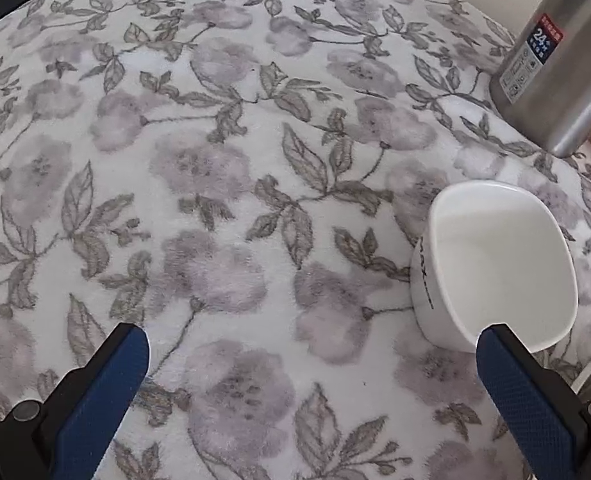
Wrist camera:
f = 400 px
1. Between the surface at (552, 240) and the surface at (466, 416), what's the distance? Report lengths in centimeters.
13.0
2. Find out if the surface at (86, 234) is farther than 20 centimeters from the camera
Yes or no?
yes
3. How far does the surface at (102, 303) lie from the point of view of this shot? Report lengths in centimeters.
22.1
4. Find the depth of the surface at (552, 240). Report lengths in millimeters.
224
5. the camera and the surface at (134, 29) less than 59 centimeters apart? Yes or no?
yes
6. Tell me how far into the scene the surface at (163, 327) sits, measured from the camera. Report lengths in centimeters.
22.2
